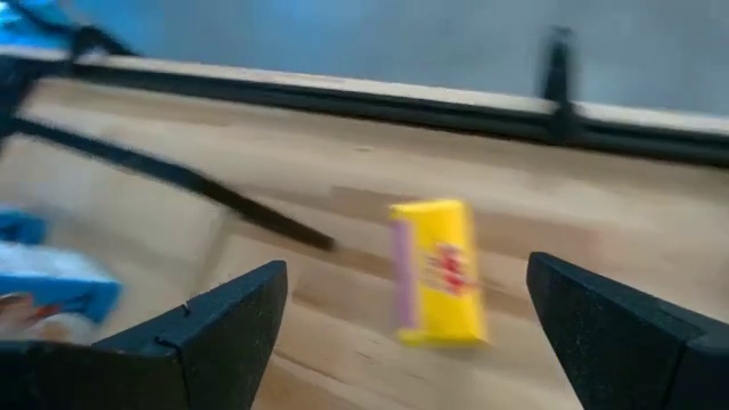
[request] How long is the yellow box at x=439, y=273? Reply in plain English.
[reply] Lengthwise, the yellow box at x=439, y=273 comes in at around 0.072 meters.
